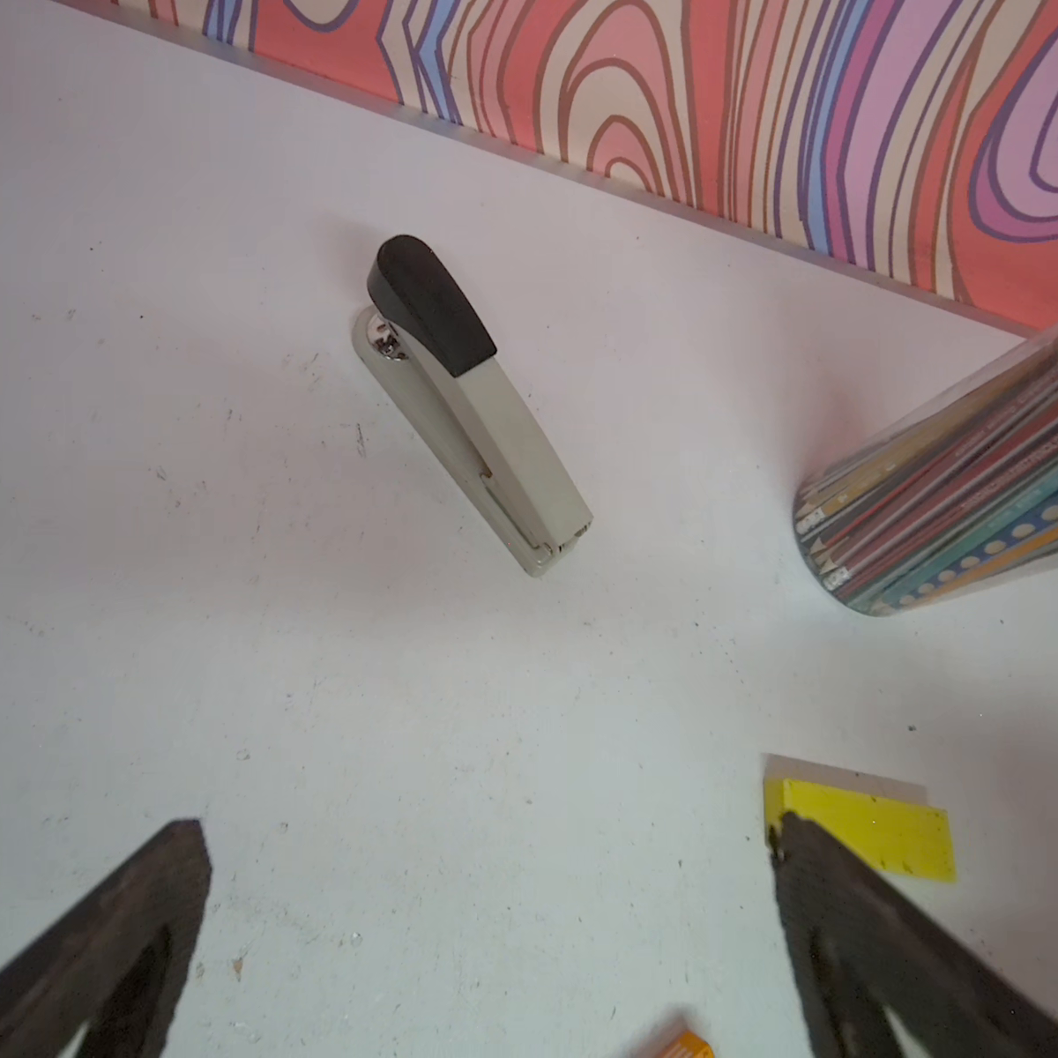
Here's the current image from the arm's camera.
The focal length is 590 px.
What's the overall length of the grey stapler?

13.9 cm.

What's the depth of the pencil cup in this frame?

22.2 cm.

